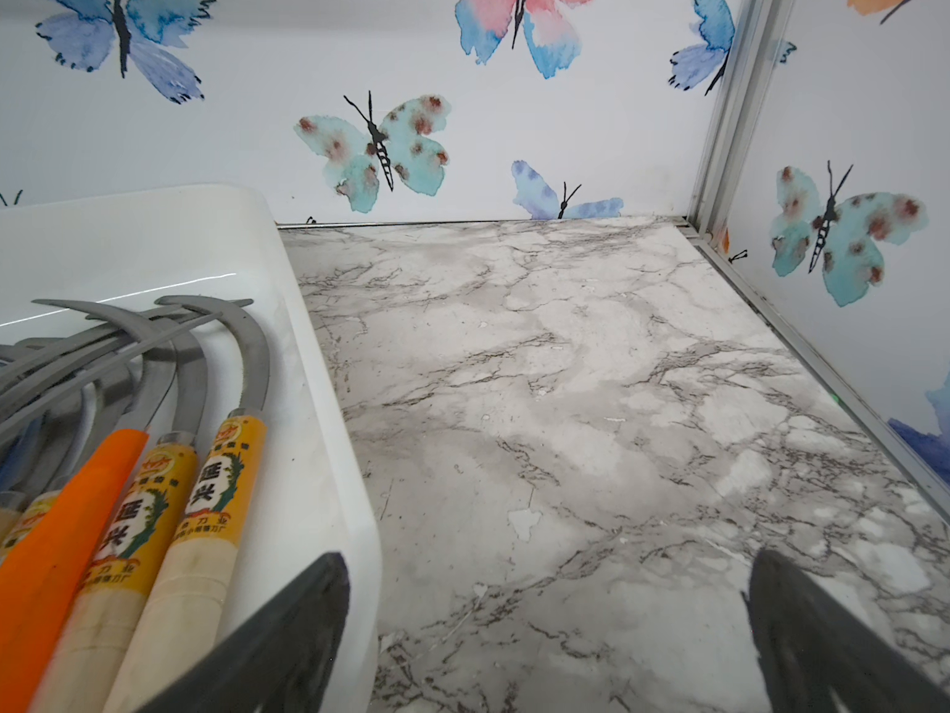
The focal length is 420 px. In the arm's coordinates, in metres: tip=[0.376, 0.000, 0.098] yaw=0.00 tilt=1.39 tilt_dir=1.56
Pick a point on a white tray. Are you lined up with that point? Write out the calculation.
White tray: pixel (126, 248)
Where the gripper would land if lowered vertically: (524, 705)
Gap right in the image ≈ -0.277 m
Gap up in the image ≈ 0.210 m
Image right, in the arm's axes = (cos(yaw), sin(yaw)) = (cos(0.00), sin(0.00)) = (1.000, 0.000)
Image up, in the arm's axes = (-sin(yaw), cos(yaw)) = (0.000, 1.000)
Move = gap right × image right + gap up × image up = -0.277 × (1.000, 0.000) + 0.210 × (0.000, 1.000) = (-0.277, 0.210) m
Goal = tip + move = (0.376, 0.000) + (-0.277, 0.210) = (0.099, 0.210) m
Length of the move = √((-0.277)² + 0.210²) = 0.348 m
Lined up (within 0.02 m)? 0.348 ≥ 0.02, so no
